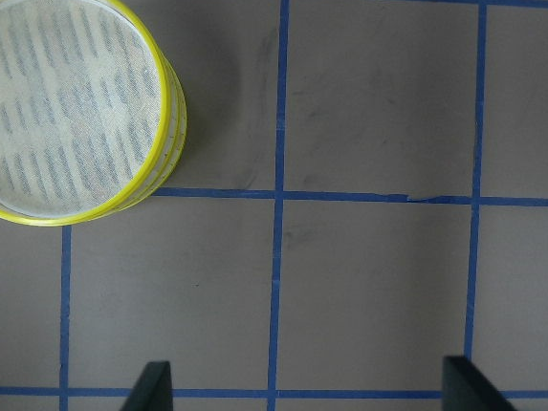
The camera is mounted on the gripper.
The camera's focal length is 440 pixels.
**Am I right that the spot at <25, 114> is closer to the camera than the spot at <415, 140>, or not? Reply YES or NO.**
YES

**Compute the depth of the spot at <40, 133> in camera coordinates.**
41.5 cm

**Checking: how far is the spot at <387, 275> from my camera right now?**
52.8 cm

**So how far away from us is the spot at <547, 134> in this picture?**
53.0 cm

**What depth would a depth sensor at the camera report for the spot at <541, 199>?**
53.4 cm

**Find the distance between the spot at <80, 292> and the camera.**
51.1 cm

**Can you estimate how far the spot at <25, 114> is from the spot at <387, 275>?**
42.3 cm

**Measure how far the spot at <40, 133> and the spot at <541, 199> are from each other.**
56.0 cm

